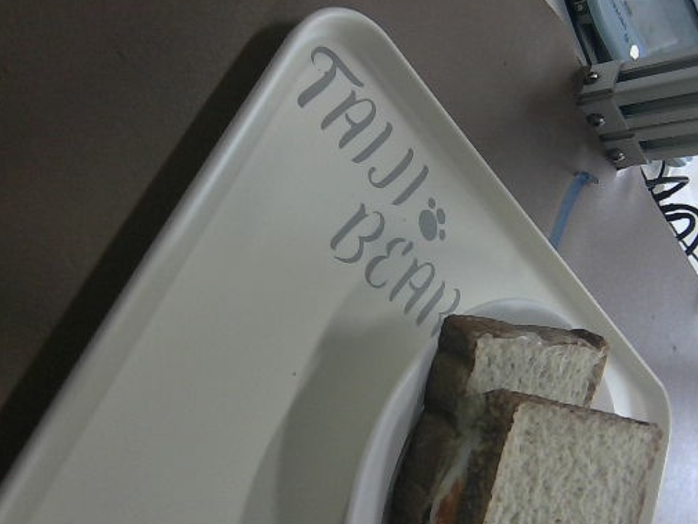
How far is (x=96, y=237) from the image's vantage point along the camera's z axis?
0.631ft

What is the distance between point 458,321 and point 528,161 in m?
0.14

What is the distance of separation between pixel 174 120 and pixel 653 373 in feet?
1.19

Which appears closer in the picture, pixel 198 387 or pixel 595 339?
pixel 198 387

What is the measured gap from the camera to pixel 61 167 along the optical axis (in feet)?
0.61

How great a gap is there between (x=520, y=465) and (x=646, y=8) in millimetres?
582

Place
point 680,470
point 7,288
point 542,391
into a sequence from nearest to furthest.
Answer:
point 7,288 < point 542,391 < point 680,470

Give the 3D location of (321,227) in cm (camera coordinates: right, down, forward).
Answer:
(-1.1, -1.4, 25.1)

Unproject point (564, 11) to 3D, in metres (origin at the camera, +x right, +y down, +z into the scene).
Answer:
(0.195, -0.227, 0.568)

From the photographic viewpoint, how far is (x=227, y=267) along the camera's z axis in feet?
0.73

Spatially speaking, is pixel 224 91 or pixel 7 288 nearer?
pixel 7 288

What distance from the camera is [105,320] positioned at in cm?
18.7

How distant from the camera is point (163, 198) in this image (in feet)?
0.68

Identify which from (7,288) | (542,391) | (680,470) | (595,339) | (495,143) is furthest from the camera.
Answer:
(680,470)

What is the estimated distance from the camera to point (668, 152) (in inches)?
15.27

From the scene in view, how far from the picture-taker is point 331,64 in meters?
0.25

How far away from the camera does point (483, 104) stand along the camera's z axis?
32.3 centimetres

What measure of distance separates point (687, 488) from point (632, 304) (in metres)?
0.17

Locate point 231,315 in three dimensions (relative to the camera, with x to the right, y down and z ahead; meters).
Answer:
(-0.040, 0.018, 0.223)

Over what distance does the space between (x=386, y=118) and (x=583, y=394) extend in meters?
0.16

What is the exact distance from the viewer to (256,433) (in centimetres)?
23.0

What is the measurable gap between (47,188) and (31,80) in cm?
3.0

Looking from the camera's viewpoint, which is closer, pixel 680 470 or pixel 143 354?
pixel 143 354
